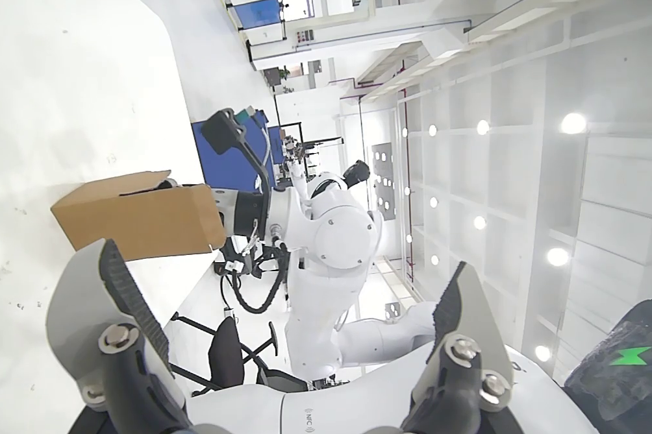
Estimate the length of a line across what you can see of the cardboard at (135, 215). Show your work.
True span ≈ 17.5 cm
Opposite edges: (59, 224), (216, 207)
Span in pixels = √((216 − 59)² + (224 − 207)²) = 158 px
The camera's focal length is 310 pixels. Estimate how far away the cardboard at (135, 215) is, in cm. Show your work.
Distance from the camera = focal length × true span ÷ span in pixels = 310 × 17.5 ÷ 158 = 34.3 cm
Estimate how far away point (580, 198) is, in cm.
466.8
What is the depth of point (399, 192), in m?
7.219
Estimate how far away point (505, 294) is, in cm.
608.9
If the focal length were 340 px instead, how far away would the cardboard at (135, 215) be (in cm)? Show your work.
Distance from the camera = focal length × true span ÷ span in pixels = 340 × 17.5 ÷ 158 = 37.7 cm
